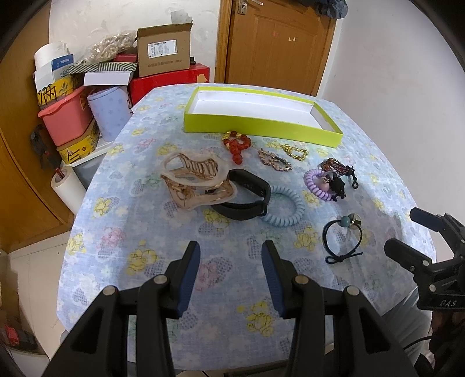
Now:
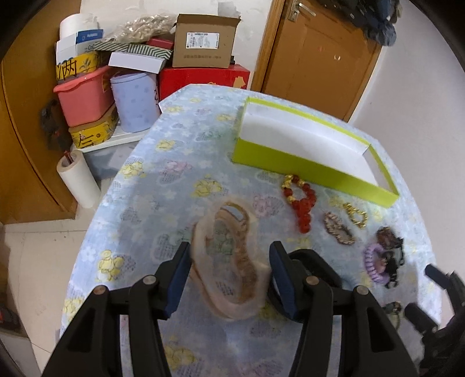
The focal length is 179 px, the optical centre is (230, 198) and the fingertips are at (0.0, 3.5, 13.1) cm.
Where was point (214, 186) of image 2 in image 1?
[171, 147]
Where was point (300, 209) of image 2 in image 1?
[236, 151]
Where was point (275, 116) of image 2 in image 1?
[223, 97]
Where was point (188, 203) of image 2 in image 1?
[153, 159]
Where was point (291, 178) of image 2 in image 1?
[229, 133]
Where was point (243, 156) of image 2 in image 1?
[191, 125]
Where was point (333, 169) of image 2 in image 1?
[265, 119]
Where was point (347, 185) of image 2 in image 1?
[282, 130]
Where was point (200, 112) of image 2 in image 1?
[163, 106]
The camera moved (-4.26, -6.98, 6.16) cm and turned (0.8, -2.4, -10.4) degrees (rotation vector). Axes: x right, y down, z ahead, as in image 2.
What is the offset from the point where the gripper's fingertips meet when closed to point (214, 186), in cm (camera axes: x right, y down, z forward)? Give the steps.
Match in image 1: (171, 147)
Lens distortion: too large to triangulate
Depth ≈ 18.1 cm
Right of the camera = (x - centre x) · depth / focal length = (214 - 230) · 18.1 / 179 = -1.6 cm
Down from the camera = (y - centre y) · depth / focal length = (186 - 198) · 18.1 / 179 = -1.2 cm
Offset = (right, down, depth) - fingertips = (-1.6, -1.2, 18.1) - (0.0, 3.5, 13.1) = (-1.6, -4.7, 5.0) cm
Is that point where the fingertips would close? no
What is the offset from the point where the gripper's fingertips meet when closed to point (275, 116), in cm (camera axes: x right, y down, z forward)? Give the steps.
Match in image 1: (223, 97)
Lens distortion: too large to triangulate
Depth ≈ 29.2 cm
Right of the camera ≈ 8.2 cm
Down from the camera ≈ -14.9 cm
Offset = (right, down, depth) - fingertips = (8.2, -14.9, 29.2) - (0.0, 3.5, 13.1) = (8.2, -18.4, 16.1) cm
Is that point where the fingertips would close? no
